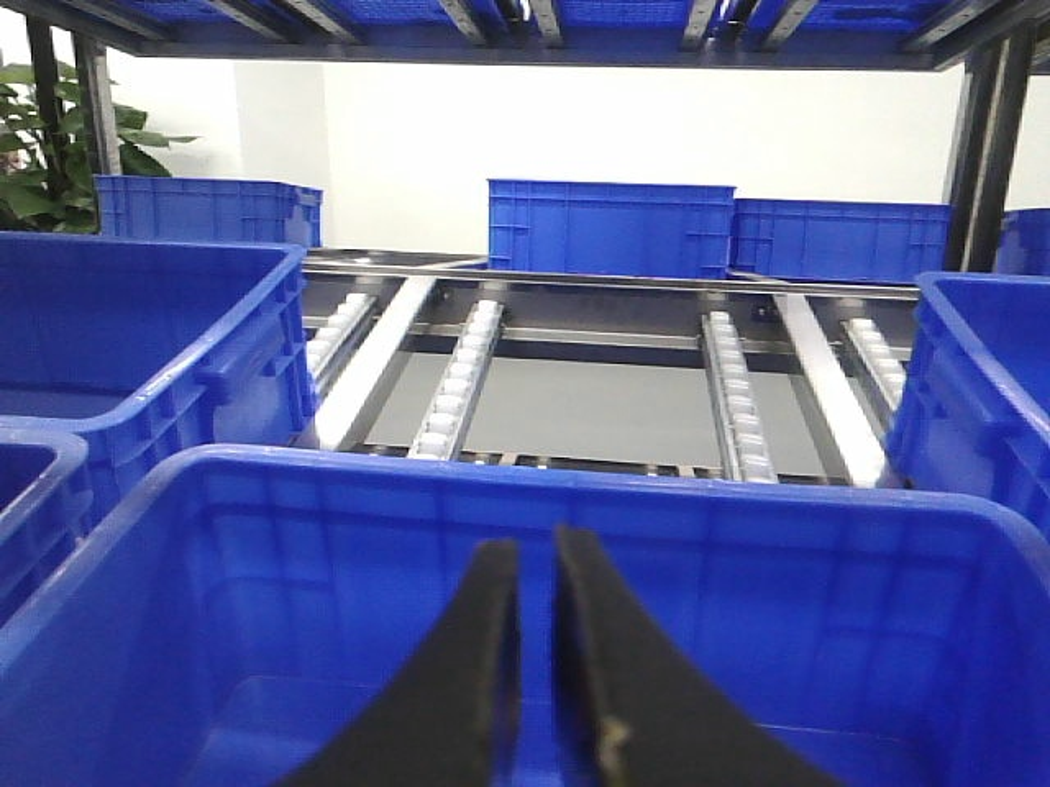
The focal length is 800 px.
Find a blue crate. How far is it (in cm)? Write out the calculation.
Location: (552, 228)
Endpoints: (490, 226), (729, 233)
Size in pixels = sqrt((729 - 490)^2 + (233 - 226)^2) = 239 px
True size ≈ 38.6 cm
Distance = focal length * true size / size in pixels = 800 * 38.6 / 239 = 129.2 cm
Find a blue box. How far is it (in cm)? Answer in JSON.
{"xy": [785, 238], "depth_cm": 153.7}
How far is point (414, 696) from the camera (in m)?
0.075
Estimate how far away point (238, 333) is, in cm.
56.9
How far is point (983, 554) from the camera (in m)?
0.379
